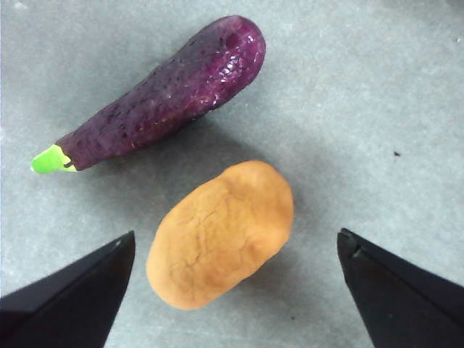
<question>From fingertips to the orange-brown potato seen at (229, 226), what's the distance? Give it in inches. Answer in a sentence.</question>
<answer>From the fingertips, the distance to the orange-brown potato seen at (229, 226) comes to 1.2 in.</answer>
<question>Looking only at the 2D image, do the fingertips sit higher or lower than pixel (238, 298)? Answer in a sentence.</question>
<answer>The fingertips are higher in the 2D image.</answer>
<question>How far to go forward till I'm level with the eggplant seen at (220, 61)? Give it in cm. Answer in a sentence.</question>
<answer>Moving straight along its axis, the tool tip reaches the level of the eggplant seen at (220, 61) after 8.5 cm.</answer>
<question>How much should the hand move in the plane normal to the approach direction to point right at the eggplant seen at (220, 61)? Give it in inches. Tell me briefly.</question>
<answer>You'd move 0.4 in left and 2.6 in up.</answer>
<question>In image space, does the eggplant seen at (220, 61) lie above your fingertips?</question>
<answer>Yes.</answer>
